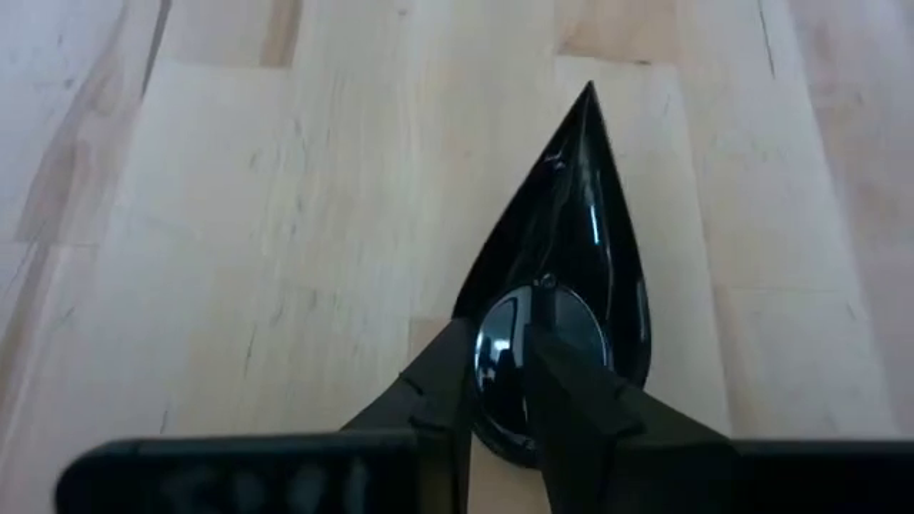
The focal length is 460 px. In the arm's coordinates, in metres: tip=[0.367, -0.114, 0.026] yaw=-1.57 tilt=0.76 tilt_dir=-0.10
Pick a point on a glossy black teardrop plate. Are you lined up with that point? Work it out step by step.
Glossy black teardrop plate: pixel (557, 277)
Where the gripper would land if it went straight down: (503, 341)
Offset right in the image ≈ 0.013 m
Offset up in the image ≈ 0.015 m
Image right, in the arm's axes = (cos(yaw), sin(yaw)) = (cos(-1.57), sin(-1.57)) = (0.001, -1.000)
Image up, in the arm's axes = (-sin(yaw), cos(yaw)) = (1.000, 0.001)
Move = offset right · image right + offset up · image up = 0.013 · (0.001, -1.000) + 0.015 · (1.000, 0.001) = (0.015, -0.013) m
New position = tip + move = (0.367, -0.114) + (0.015, -0.013) = (0.382, -0.127) m
Length of the move = √(0.015² + (-0.013)²) = 0.01985 m
Lined up (within 0.02 m)? 0.01985 < 0.02, so yes
